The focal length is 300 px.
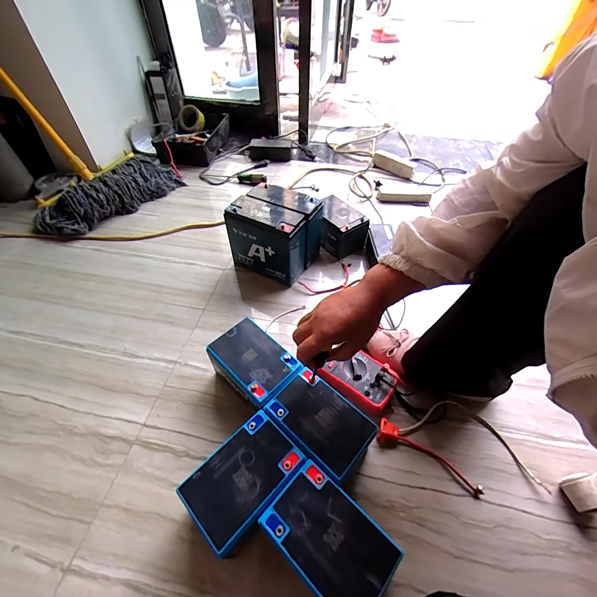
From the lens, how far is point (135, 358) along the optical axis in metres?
0.626

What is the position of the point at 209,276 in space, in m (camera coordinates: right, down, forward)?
(-0.231, -0.058, 0.777)

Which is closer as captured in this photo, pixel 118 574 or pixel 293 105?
pixel 118 574

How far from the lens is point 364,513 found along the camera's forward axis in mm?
377

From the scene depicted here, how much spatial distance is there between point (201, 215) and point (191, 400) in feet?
1.933

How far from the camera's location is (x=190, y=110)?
123.4 cm

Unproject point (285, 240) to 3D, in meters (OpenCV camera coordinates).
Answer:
(-0.027, -0.125, 0.644)

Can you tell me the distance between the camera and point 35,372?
23.98 inches

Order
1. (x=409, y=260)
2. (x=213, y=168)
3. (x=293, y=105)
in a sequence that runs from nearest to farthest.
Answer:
(x=409, y=260) → (x=213, y=168) → (x=293, y=105)

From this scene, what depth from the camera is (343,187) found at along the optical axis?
103.3cm

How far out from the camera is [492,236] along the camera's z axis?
0.344 m

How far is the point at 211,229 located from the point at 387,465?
748 mm

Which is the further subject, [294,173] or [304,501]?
[294,173]

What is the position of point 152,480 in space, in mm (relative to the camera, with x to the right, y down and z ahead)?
(-235, 293, 482)

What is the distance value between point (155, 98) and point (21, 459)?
1.310m

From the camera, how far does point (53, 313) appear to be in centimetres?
70.6

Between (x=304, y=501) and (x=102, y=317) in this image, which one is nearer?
(x=304, y=501)

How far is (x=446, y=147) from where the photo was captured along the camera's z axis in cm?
123.2

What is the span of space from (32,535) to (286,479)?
1.277 feet

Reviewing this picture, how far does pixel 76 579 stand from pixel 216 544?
0.754 ft

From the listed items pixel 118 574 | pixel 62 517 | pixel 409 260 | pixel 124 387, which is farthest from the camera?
pixel 124 387

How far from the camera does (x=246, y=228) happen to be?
26.55 inches

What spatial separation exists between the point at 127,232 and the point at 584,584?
46.40 inches
